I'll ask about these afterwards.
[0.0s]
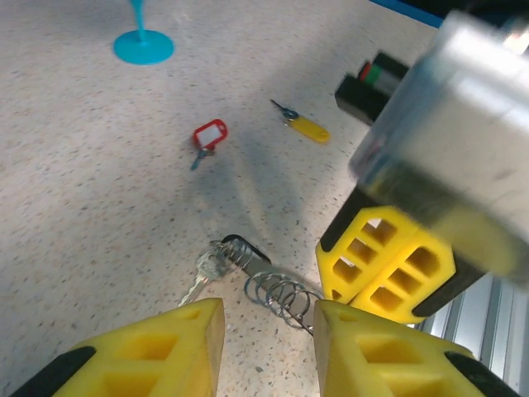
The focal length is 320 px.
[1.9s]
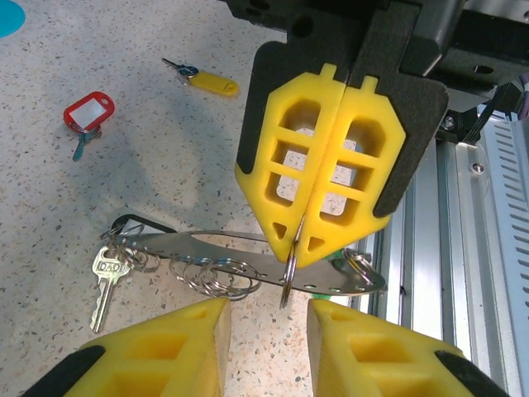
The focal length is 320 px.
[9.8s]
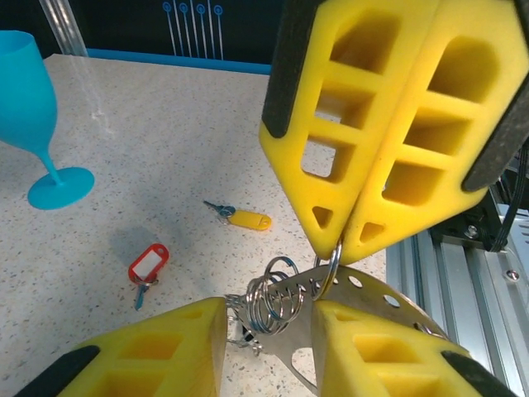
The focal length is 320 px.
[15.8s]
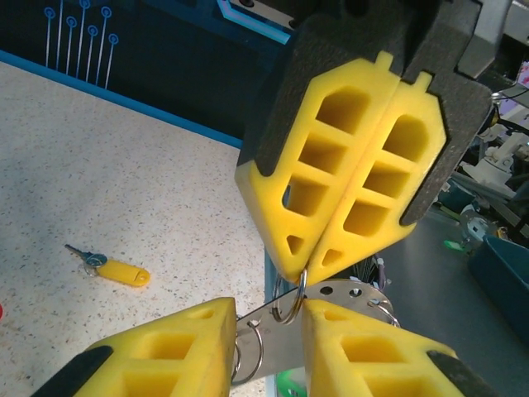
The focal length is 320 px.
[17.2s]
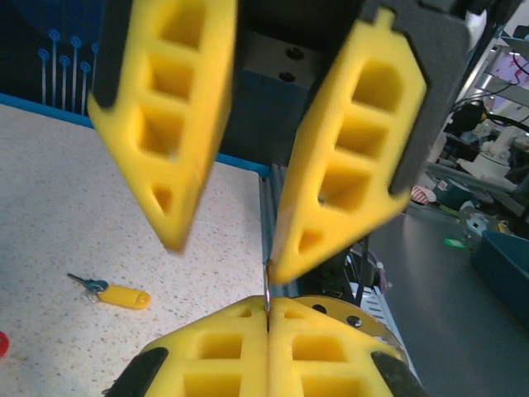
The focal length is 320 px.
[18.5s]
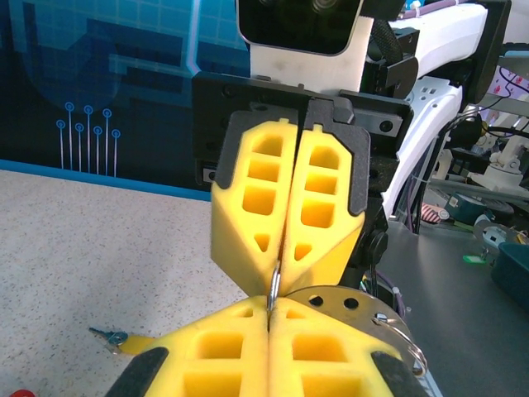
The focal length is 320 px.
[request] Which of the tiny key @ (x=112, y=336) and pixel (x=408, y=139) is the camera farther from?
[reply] pixel (x=408, y=139)
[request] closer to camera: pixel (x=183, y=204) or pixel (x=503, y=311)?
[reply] pixel (x=503, y=311)
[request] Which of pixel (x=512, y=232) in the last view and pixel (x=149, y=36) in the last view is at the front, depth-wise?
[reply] pixel (x=149, y=36) in the last view
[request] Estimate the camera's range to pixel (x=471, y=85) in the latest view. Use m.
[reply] 0.404
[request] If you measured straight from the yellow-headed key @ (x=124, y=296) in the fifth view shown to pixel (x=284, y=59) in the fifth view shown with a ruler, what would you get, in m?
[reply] 0.279
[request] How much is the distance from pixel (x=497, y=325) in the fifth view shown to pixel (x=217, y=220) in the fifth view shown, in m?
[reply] 0.431
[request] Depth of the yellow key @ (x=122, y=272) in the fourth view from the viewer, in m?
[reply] 0.296
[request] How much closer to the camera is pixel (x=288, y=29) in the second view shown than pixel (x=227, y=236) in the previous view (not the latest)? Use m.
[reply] 0.357
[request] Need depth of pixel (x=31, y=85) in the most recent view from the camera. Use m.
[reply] 0.621
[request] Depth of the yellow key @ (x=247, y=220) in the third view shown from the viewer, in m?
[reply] 0.347
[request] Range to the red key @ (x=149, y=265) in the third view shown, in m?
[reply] 0.298
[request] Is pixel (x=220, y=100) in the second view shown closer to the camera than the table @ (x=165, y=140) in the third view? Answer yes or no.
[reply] Yes
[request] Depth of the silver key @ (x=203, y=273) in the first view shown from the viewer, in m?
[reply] 0.255
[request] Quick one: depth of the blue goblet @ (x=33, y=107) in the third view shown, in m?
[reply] 0.298
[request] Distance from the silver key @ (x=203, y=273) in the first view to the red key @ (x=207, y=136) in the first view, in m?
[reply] 0.136
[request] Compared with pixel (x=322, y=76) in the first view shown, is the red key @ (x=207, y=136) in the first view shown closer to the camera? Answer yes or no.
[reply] Yes
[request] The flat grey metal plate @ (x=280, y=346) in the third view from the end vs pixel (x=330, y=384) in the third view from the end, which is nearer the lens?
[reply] pixel (x=330, y=384) in the third view from the end
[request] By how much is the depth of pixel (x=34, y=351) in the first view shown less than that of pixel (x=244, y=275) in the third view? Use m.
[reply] 0.092
